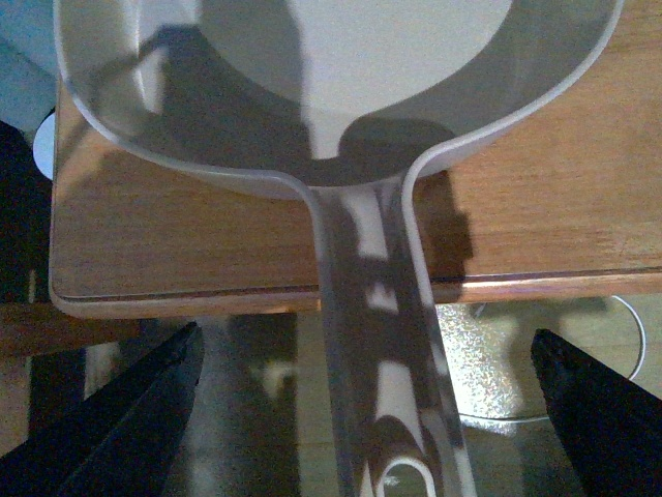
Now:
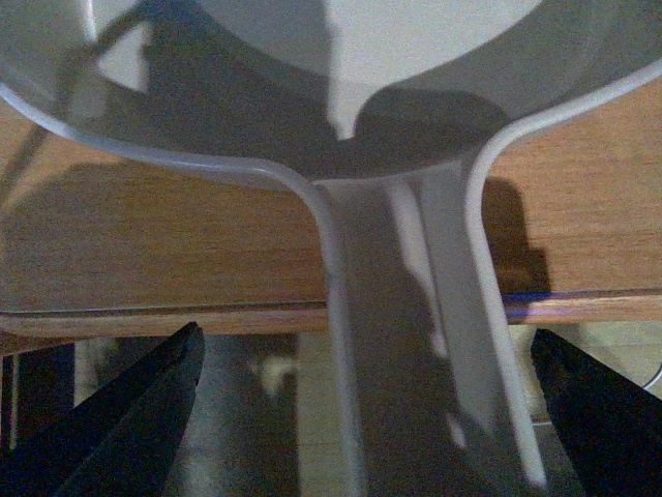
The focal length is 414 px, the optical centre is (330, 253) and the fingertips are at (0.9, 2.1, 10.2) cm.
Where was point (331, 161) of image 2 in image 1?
[323, 172]
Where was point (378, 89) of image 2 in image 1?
[355, 118]
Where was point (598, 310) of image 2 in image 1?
[527, 289]
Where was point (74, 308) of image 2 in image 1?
[124, 292]
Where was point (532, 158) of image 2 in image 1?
[474, 175]
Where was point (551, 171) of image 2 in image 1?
[489, 184]
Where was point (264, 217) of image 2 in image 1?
[271, 218]
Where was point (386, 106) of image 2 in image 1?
[362, 130]
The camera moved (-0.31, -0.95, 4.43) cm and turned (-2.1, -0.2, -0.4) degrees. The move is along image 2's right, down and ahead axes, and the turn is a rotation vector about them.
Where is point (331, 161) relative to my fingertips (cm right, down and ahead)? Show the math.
Match in image 1: (323, 172)
Lens distortion: small
With the camera's turn undone = (323, 172) rotated by (2.1, 0.2, 0.4) degrees = (325, 156)
Parallax in x = 325 - 331 = -6 px, too small to triangulate
Estimated depth ≈ 14.4 cm
Right of the camera = (x - centre x) * depth / focal length = (331 - 330) * 14.4 / 414 = 0.0 cm
Down from the camera = (y - centre y) * depth / focal length = (161 - 253) * 14.4 / 414 = -3.2 cm
From the fingertips = (right, down, depth) - fingertips = (0.0, -3.2, 14.4) - (0.9, 2.1, 10.2) = (-0.9, -5.3, 4.2) cm
Would closing now pinch that exact spot? no
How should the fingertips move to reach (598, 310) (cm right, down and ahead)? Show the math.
Match in image 1: (527, 289)
Lens distortion: small
With the camera's turn undone = (527, 289) rotated by (2.1, 0.2, 0.4) degrees = (528, 275)
Parallax in x = 528 - 598 = -70 px
Pixels from centre = 528 - 330 = 198 px
Depth = (focal length * move right - pixels from centre * move ahead) / parallax = (414 * (-0.31) - 198 * 4.43) / (-70) = (-128.34 - 877.14) / (-70) = -1005.48 / (-70) = 14.4 cm
Right of the camera = (x - centre x) * depth / focal length = (598 - 330) * 14.4 / 414 = 9.3 cm
Down from the camera = (y - centre y) * depth / focal length = (310 - 253) * 14.4 / 414 = 2.0 cm
From the fingertips = (right, down, depth) - fingertips = (9.3, 2.0, 14.4) - (0.9, 2.1, 10.2) = (8.4, -0.1, 4.2) cm
Would closing now pinch that exact spot? no
